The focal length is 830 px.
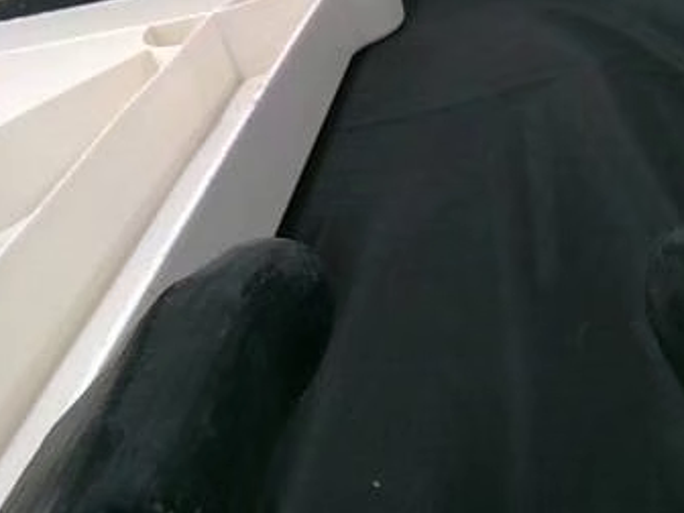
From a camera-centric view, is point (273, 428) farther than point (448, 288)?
No

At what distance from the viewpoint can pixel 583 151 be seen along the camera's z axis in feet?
0.778

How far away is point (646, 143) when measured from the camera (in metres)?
0.229

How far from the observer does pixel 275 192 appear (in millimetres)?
240

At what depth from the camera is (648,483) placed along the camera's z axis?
0.142 m

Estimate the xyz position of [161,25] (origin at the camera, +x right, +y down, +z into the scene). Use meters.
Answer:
(-0.075, -0.098, 0.344)

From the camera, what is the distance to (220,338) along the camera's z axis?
0.075 metres

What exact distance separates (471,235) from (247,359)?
0.505ft

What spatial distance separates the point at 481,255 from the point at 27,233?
0.368ft

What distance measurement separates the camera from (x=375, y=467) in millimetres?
165

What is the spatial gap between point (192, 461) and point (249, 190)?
0.162 meters

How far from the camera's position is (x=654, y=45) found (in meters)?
0.280

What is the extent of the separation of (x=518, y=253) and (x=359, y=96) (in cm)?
14.4

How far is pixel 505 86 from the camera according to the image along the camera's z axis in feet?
0.960

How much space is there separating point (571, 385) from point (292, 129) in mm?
128

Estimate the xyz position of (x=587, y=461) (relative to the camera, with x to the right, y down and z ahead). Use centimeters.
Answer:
(4.5, 3.7, 15.1)

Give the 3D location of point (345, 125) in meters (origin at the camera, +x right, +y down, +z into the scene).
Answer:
(0.002, -0.051, 0.312)

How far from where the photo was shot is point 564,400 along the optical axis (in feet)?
0.538
